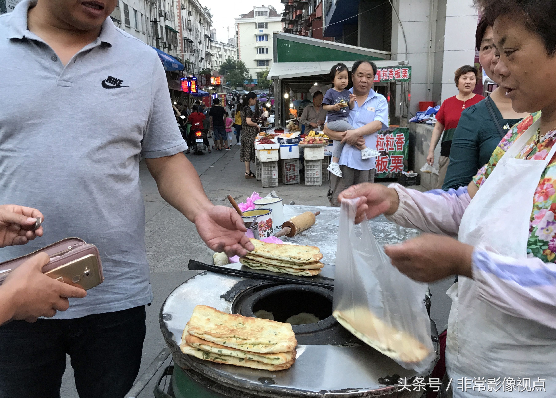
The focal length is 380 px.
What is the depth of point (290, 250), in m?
2.059
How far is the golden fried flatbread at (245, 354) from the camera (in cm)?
127.4
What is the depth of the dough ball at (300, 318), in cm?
212.5
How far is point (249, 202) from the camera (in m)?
3.219
